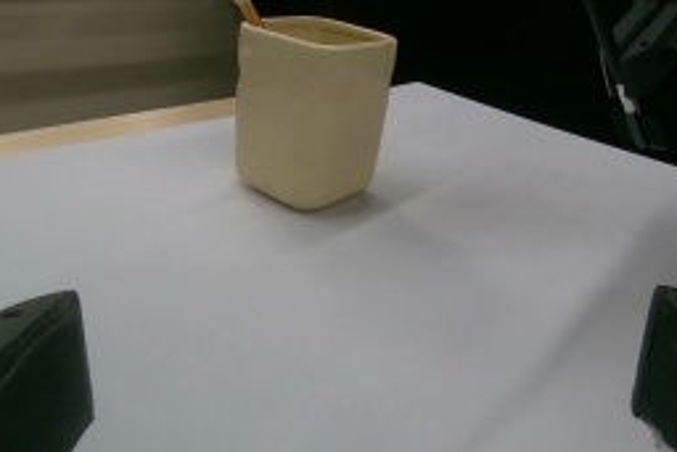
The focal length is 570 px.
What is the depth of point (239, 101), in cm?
37.7
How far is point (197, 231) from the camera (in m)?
0.353
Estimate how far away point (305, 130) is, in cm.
35.2
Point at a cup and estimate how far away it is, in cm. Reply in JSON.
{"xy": [313, 59], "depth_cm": 32.9}
